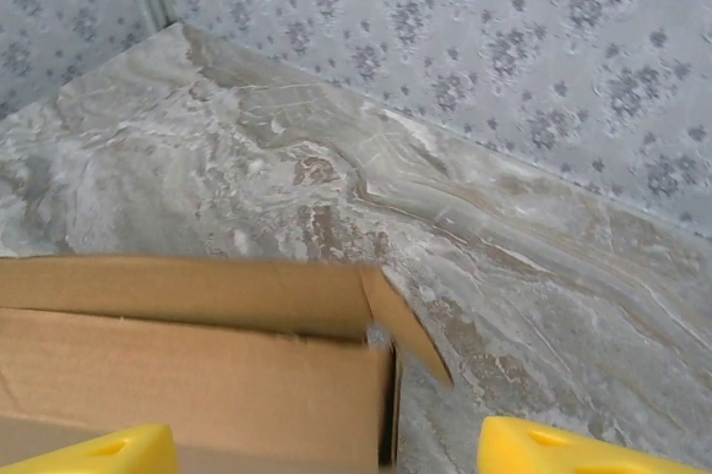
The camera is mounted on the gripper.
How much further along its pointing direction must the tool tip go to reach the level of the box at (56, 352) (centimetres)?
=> 9.7 centimetres
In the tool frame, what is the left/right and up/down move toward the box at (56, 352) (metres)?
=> left: 0.113 metres and down: 0.049 metres
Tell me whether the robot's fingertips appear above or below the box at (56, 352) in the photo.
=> below
